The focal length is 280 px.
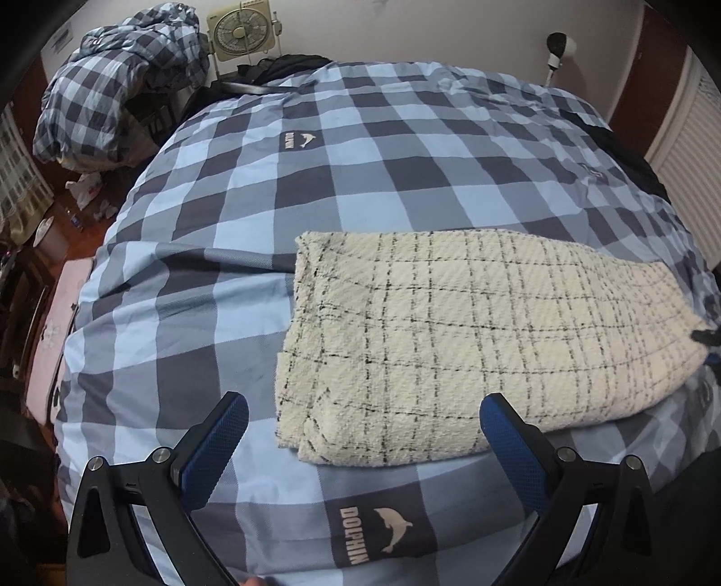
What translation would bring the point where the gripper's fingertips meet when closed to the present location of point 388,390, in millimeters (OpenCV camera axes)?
(16, 19, 56)

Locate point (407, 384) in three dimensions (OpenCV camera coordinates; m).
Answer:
(0.029, 0.050, 0.189)

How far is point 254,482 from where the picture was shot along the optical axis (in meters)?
0.189

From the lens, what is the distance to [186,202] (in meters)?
0.345

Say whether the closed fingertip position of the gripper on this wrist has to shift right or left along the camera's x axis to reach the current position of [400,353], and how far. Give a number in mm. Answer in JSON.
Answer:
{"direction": "right", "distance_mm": 26}

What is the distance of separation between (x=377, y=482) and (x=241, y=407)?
149mm

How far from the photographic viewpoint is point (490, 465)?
7.73 inches

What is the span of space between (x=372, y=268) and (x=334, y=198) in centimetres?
14.7

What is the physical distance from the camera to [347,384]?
0.187m

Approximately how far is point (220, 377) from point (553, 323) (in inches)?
12.13

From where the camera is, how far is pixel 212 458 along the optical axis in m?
0.072

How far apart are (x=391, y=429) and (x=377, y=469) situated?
0.053m

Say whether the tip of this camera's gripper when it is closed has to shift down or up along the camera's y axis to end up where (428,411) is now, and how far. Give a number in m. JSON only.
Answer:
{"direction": "down", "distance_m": 0.034}

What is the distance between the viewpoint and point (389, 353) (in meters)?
0.201

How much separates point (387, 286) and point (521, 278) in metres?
0.127

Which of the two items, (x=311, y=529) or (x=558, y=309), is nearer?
(x=311, y=529)

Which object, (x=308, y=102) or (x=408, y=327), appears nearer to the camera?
(x=408, y=327)

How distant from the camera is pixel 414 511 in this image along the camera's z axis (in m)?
0.181

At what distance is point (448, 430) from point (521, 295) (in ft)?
0.445

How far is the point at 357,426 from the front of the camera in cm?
17.4

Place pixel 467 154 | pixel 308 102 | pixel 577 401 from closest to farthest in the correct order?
pixel 577 401
pixel 467 154
pixel 308 102

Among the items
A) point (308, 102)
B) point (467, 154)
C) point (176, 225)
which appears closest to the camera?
point (176, 225)

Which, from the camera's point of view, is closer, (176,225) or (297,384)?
(297,384)

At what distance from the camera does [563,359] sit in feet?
0.624

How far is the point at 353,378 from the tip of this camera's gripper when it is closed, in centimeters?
6.1

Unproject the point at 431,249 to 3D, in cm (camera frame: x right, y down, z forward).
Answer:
(6.1, -5.9, 24.9)

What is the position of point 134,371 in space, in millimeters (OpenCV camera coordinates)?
(-258, 66, 225)
